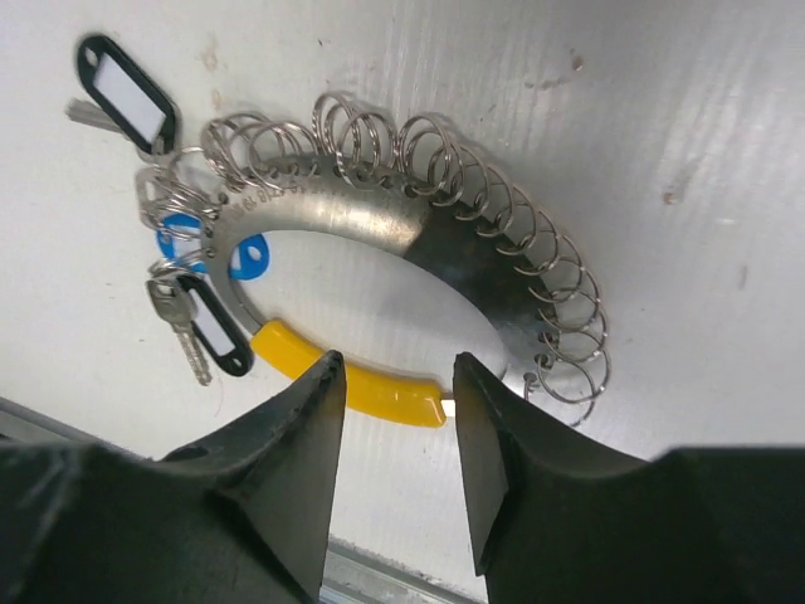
Measured only along the gripper's pointing direction, how far away from the fingertips is the blue tag?
a: 3.4 centimeters
b: 5.2 centimeters
b: 5.2 centimeters
Does the end effector need a leftward or rightward shift to align with the blue tag?
a: left
b: right
a: left
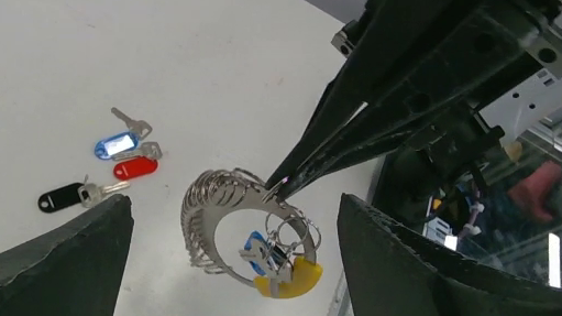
Measured only along the gripper's pointing direction, how far away from the fingertips is the blue-tagged key at (x=127, y=141)?
a: 23.1 centimeters
b: 11.8 centimeters
a: 23.1 centimeters
Does the end effector need a leftward or rightward shift to align with the red tag?
a: left
b: right
a: left
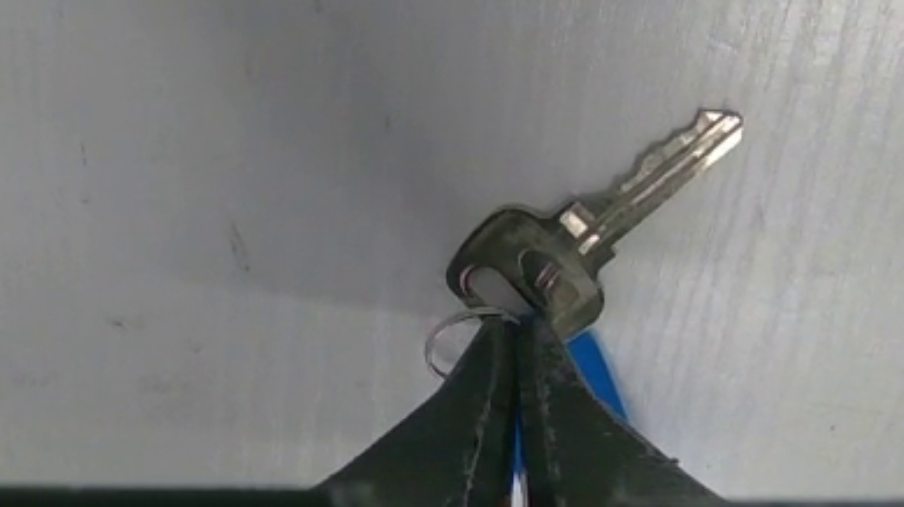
Measured only along the gripper's pointing direction, how far away from the fingertips is the silver key at (x=549, y=259)?
0.9 centimeters
